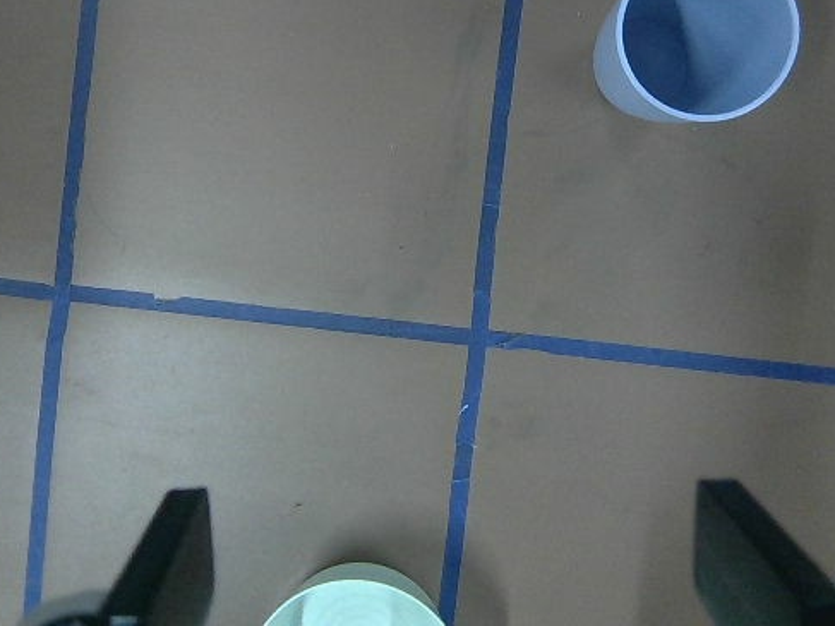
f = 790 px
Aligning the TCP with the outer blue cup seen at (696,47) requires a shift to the right.
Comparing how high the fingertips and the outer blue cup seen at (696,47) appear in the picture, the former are lower.
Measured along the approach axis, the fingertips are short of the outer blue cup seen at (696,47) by 11.2 inches.
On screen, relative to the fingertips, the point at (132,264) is higher.
